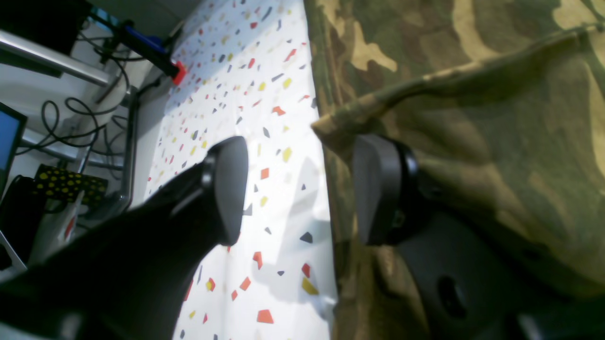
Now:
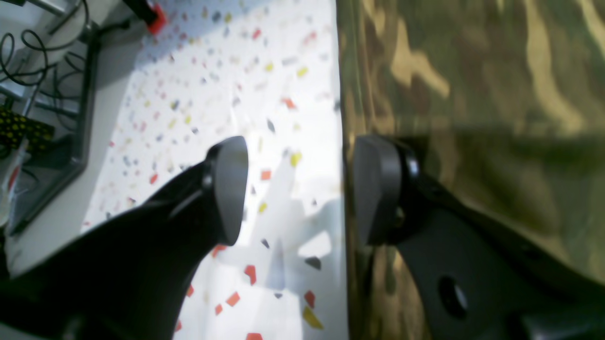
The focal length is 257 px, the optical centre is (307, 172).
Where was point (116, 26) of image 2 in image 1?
[151, 85]
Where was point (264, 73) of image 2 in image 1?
[258, 92]
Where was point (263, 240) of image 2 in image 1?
[266, 228]
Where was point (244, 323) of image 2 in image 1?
[255, 303]
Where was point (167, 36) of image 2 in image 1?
[187, 83]
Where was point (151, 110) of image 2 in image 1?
[177, 144]
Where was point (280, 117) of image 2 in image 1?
[272, 123]
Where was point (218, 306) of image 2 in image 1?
[234, 292]
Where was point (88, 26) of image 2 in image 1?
[128, 92]
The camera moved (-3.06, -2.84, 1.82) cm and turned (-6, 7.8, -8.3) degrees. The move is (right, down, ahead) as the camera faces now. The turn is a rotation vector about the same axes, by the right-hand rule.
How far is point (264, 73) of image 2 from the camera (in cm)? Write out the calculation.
Match in image 1: (258, 92)
Lens distortion: small
Corrected for the turn = (258, 92) rotated by (6, -7.8, 8.3) degrees = (233, 49)
Disparity in x = 233 - 264 = -31 px
Pixels from centre = 233 - 307 = -74 px
Depth = (focal length * move right - pixels from centre * move ahead) / disparity = (257 * (-3.06) - (-74) * 1.82) / (-31) = (-786.42 - (-134.68)) / (-31) = -651.74 / (-31) = 21.0 cm
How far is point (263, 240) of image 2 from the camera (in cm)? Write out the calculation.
Match in image 1: (266, 228)
Lens distortion: small
Corrected for the turn = (266, 228) rotated by (6, -7.8, 8.3) degrees = (224, 193)
Disparity in y = 193 - 240 = -47 px
Pixels from centre = 193 - 172 = 21 px
Depth = (focal length * move down - pixels from centre * move ahead) / disparity = (257 * (-2.84) - 21 * 1.82) / (-47) = (-729.88 - 38.22) / (-47) = -768.1 / (-47) = 16.3 cm
